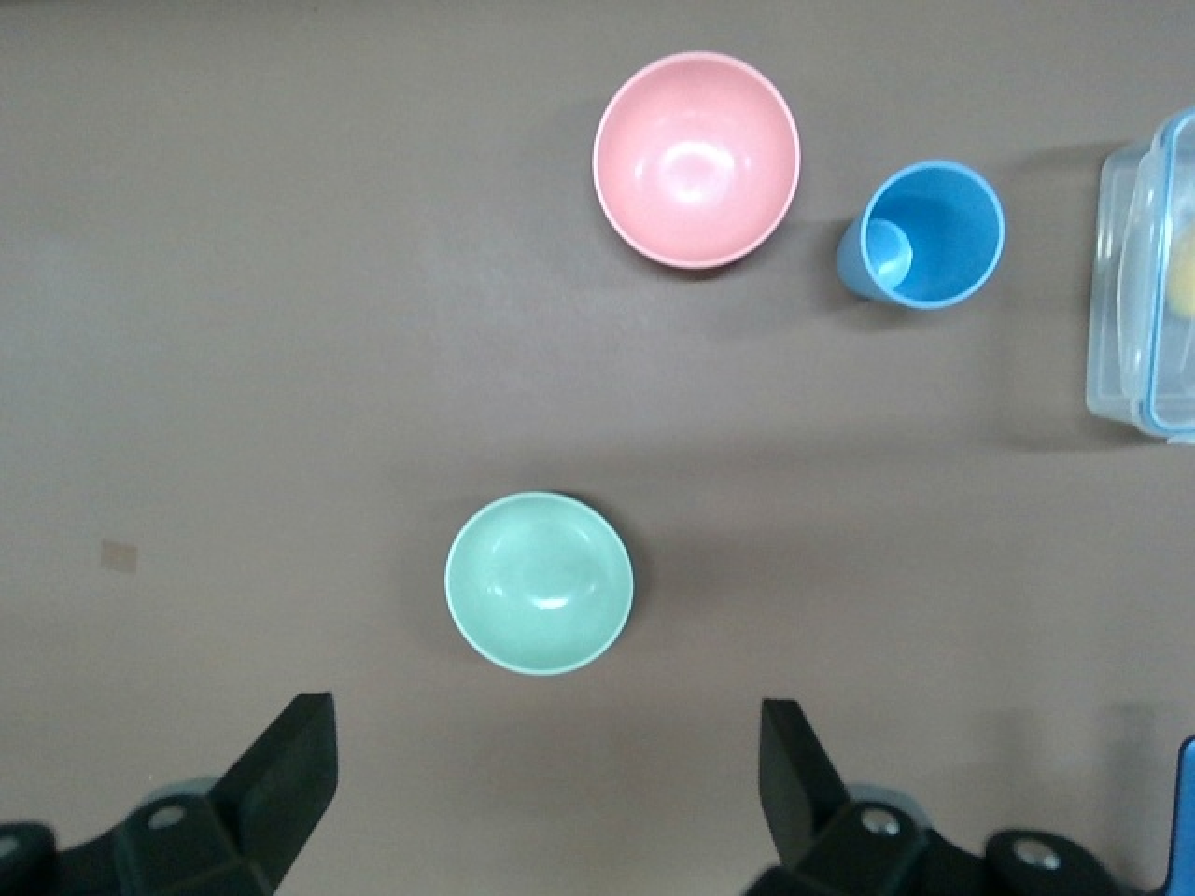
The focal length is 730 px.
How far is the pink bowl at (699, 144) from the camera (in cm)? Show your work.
Physical size ≈ 13.5 cm
Edge pixels: (621, 235), (772, 84)
Apparent size = √((772 − 621)² + (235 − 84)²) = 214 px
Depth = focal length × physical size ÷ apparent size = 730 × 13.5 ÷ 214 = 46.1 cm
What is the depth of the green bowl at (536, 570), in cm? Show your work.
Physical size ≈ 13.7 cm
Edge pixels: (445, 584), (632, 584)
Apparent size = 632 − 445 = 187 px
Depth = focal length × physical size ÷ apparent size = 730 × 13.7 ÷ 187 = 53.5 cm
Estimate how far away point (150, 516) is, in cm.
57.9
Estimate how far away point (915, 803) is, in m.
0.582
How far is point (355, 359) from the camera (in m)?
0.553
